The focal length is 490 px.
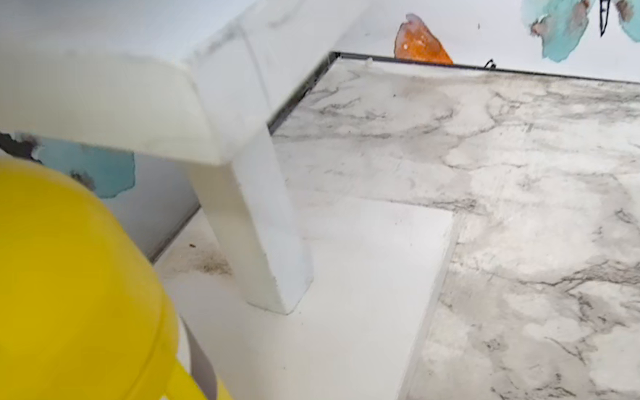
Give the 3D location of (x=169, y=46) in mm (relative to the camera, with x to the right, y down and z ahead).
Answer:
(-21, -20, 82)

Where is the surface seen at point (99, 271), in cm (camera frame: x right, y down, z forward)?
(-4.3, 1.5, 10.7)

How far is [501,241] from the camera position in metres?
0.26

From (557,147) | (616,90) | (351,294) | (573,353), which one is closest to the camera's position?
(573,353)

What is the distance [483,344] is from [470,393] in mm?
26

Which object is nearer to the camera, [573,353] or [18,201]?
[18,201]

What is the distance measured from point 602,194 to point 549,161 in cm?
4.3

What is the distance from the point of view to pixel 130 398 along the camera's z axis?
108mm

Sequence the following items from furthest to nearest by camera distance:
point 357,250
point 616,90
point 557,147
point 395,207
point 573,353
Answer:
point 616,90, point 557,147, point 395,207, point 357,250, point 573,353

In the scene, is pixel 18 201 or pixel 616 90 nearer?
pixel 18 201

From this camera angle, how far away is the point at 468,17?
43.1 cm

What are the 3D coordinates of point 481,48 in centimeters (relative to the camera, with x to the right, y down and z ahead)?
(14.4, -12.1, 43.7)

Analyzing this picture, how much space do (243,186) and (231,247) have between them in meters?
0.04

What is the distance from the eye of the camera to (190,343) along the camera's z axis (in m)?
0.14

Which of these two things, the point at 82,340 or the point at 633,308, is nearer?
the point at 82,340

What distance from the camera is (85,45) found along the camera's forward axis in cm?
8.8

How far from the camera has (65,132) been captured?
3.93 inches

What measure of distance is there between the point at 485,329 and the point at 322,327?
0.08 m

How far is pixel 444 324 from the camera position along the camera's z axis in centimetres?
22.5

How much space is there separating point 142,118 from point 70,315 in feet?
0.13

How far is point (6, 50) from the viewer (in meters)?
0.10

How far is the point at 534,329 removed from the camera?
0.694ft

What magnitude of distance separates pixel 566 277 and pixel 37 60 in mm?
227
